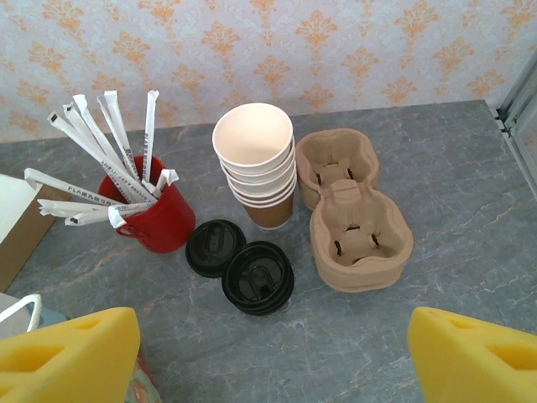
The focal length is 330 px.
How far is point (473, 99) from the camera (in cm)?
58.4
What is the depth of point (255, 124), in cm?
37.0
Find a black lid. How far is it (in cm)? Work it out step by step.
Location: (216, 239)
Endpoints: (195, 270), (230, 222)
Span in the image = √((230 − 195)² + (270 − 222)²) = 59 px
Real span ≈ 8.4 cm
Distance = focal length × real span / span in the image = 330 × 8.4 / 59 = 47.0 cm
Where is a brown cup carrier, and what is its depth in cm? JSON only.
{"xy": [362, 241], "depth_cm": 40.3}
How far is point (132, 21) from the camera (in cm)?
47.2
